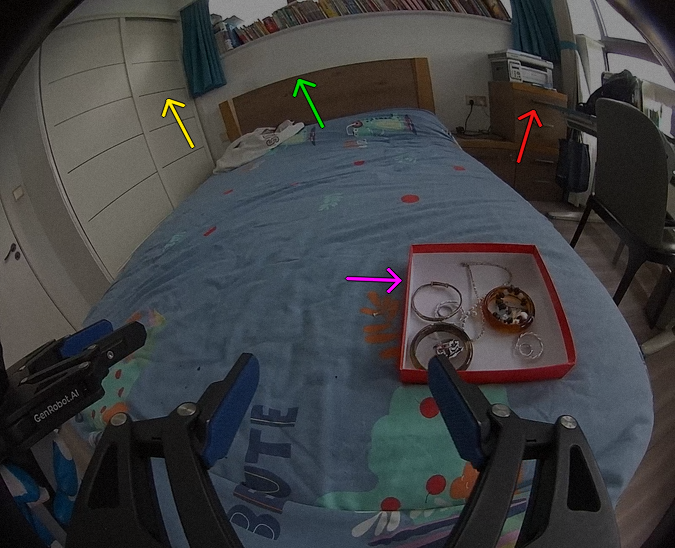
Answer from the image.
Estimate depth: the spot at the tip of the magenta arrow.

Approximately 0.38 m.

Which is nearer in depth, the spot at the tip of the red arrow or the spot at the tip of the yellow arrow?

The spot at the tip of the red arrow, by the look of it.

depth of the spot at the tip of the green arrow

The spot at the tip of the green arrow sits about 1.38 m away.

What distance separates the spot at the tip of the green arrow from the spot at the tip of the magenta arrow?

approx 1.80 m

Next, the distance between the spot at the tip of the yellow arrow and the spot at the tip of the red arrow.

2.50 m

